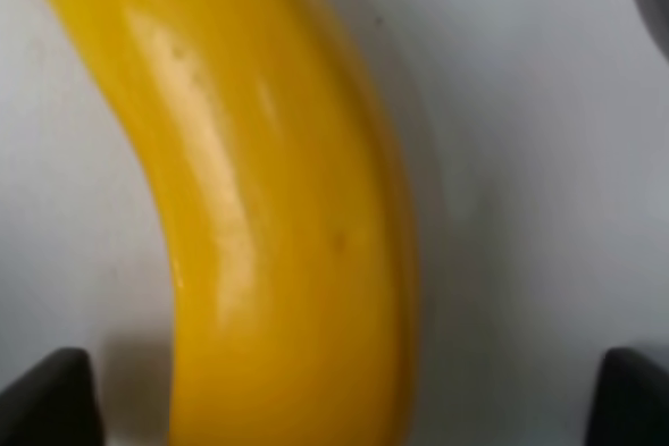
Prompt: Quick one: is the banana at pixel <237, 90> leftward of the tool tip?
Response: yes

